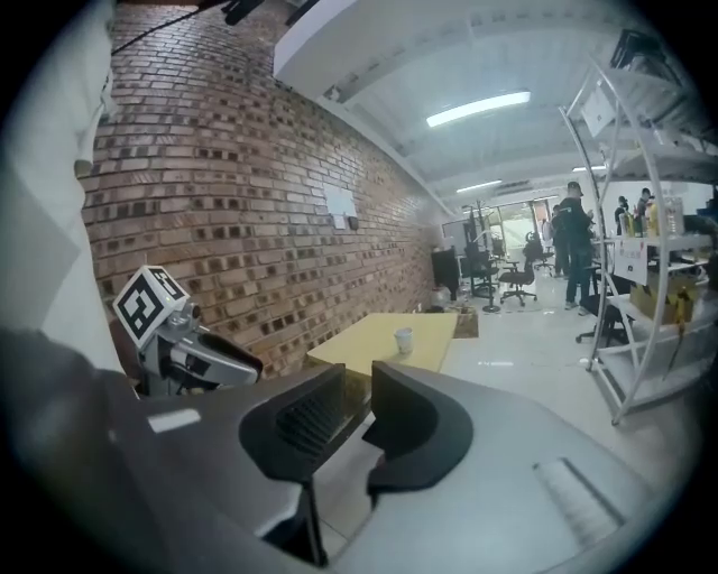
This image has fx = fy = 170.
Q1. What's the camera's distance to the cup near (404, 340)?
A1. 0.59 m

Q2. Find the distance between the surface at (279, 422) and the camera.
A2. 0.06 m

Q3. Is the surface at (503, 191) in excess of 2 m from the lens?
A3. yes

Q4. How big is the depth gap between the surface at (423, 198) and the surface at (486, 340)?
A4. 1.38 m

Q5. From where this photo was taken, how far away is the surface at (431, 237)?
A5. 3.06 m

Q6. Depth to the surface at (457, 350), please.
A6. 1.61 m

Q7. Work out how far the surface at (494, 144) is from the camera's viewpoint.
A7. 2.14 m

